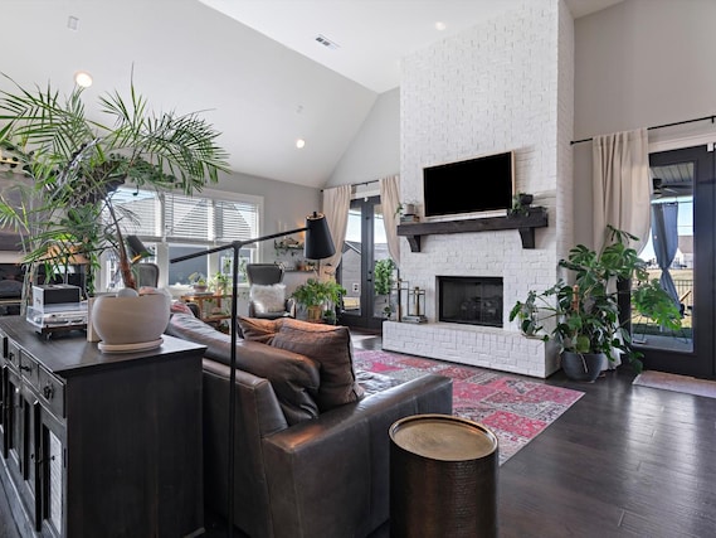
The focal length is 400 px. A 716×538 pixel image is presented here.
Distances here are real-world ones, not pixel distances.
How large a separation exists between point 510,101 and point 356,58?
2.19 metres

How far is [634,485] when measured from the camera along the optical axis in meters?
2.14

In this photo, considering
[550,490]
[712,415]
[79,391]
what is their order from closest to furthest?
[79,391] < [550,490] < [712,415]

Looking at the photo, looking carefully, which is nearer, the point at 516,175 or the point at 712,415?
the point at 712,415

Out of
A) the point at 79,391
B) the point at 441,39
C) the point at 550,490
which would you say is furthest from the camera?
the point at 441,39

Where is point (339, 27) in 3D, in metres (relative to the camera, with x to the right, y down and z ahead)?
(-0.22, -2.86, 4.72)

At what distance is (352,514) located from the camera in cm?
155

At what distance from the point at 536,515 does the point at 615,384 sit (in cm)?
260

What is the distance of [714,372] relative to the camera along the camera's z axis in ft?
13.2

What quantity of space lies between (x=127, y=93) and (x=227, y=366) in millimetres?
4476

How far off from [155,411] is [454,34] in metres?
5.31

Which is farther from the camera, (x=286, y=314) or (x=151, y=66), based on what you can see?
(x=286, y=314)

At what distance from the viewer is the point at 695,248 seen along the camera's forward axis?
4.14 m

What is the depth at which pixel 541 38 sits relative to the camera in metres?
4.36

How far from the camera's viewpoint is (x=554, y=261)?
433 cm

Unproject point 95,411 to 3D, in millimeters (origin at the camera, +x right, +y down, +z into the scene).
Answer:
(-895, 484, 1352)

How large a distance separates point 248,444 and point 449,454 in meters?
0.75

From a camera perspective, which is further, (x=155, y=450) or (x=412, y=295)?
(x=412, y=295)

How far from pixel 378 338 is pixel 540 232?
291 cm

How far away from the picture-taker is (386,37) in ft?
16.4

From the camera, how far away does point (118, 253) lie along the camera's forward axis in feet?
5.36

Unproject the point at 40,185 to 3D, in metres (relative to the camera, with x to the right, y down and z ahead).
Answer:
(-1.43, -0.38, 1.80)

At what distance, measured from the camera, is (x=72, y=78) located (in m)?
4.31
